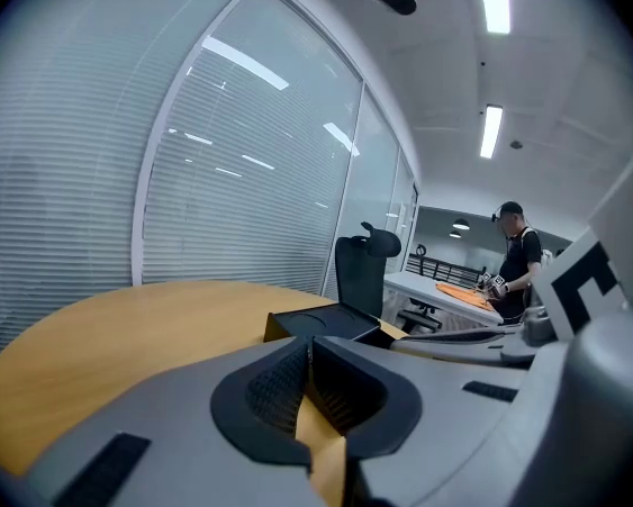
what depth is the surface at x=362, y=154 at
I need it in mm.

1253 mm

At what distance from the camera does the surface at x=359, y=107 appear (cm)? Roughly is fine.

108 cm

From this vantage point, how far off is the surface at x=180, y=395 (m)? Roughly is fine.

0.04 m

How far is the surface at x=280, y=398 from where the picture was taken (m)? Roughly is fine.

0.07 m

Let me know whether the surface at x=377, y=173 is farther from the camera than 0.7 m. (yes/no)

Yes

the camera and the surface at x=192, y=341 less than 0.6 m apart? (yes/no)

Yes

